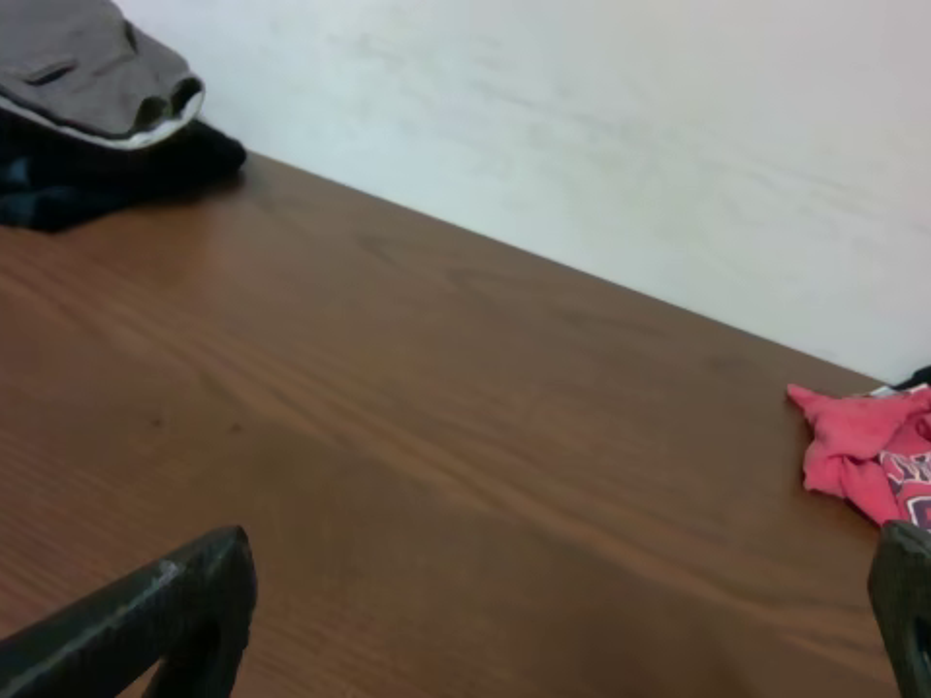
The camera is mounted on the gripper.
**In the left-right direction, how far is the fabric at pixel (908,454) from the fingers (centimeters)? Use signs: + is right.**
25.4

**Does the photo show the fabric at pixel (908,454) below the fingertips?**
no

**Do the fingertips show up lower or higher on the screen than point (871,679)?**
higher

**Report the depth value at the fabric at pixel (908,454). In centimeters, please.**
45.4

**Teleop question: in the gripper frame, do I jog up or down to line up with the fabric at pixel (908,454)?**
down

